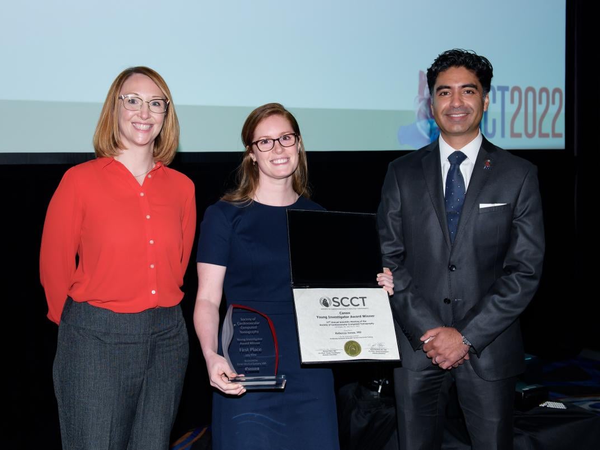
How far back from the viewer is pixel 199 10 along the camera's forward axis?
326cm

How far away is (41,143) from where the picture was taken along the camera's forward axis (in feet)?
9.74

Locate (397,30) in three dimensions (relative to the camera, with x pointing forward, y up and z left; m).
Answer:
(3.86, 1.22, -0.61)

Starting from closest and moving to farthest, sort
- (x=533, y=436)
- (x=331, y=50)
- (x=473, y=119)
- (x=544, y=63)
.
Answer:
(x=473, y=119) < (x=533, y=436) < (x=331, y=50) < (x=544, y=63)

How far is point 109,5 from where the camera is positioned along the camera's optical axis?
302cm

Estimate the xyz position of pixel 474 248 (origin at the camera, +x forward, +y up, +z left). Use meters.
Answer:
(2.10, -0.08, -0.59)

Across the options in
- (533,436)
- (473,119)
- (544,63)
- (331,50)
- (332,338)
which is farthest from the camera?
(544,63)

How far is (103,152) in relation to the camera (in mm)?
1901

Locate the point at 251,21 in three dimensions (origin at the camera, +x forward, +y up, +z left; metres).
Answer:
(3.40, 1.12, 0.27)

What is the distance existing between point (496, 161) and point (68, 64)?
6.66 ft

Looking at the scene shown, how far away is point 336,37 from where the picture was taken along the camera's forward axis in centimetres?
367

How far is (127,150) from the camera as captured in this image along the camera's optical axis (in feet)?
6.31

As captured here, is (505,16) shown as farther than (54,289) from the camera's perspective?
Yes

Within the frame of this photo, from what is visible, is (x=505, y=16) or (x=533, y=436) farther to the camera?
(x=505, y=16)

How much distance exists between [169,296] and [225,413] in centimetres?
39

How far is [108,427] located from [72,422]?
11 centimetres

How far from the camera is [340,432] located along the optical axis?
302 centimetres

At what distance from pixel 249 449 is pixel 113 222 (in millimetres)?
770

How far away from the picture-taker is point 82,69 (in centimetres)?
297

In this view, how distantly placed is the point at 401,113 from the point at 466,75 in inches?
67.8

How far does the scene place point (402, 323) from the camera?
217 cm

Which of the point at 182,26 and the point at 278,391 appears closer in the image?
the point at 278,391

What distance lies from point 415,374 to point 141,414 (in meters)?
0.92
